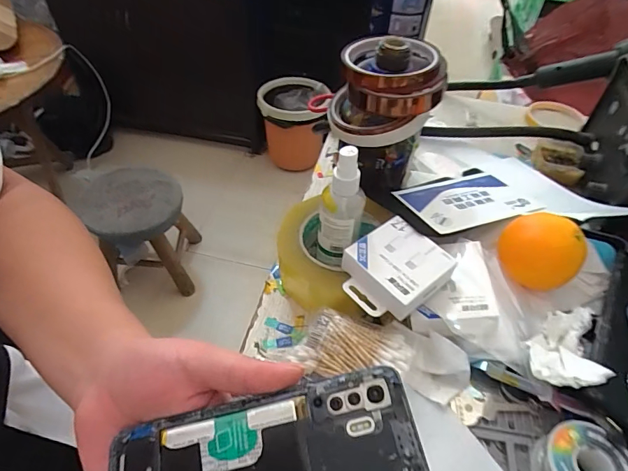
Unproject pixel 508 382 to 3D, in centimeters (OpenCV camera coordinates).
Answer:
(15.6, 11.9, 32.4)

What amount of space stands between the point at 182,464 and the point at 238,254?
4.015 feet

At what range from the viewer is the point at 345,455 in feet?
0.654

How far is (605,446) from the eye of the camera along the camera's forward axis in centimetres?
26.5

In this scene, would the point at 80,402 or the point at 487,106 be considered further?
the point at 487,106

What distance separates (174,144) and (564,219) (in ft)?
5.682

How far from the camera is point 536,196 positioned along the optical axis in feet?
1.429

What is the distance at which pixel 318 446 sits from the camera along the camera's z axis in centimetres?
20.3

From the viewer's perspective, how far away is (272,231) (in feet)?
4.667

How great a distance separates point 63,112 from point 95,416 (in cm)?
154.7

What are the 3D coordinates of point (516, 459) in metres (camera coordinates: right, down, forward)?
(0.148, 0.164, 0.295)

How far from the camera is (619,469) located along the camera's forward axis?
0.256 meters

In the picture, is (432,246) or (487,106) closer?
(432,246)

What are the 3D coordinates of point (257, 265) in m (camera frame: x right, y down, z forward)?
(-0.185, 0.100, 1.324)

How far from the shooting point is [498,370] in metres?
0.323

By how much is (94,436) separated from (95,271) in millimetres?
126

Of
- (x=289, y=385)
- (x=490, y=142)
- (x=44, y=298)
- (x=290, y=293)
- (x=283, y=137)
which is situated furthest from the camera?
(x=283, y=137)

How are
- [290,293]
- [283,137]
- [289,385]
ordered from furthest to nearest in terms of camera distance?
1. [283,137]
2. [290,293]
3. [289,385]

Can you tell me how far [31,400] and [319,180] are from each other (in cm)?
35.9

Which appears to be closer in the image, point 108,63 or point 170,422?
point 170,422

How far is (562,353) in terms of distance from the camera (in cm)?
31.3

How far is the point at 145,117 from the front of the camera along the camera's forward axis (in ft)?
5.732
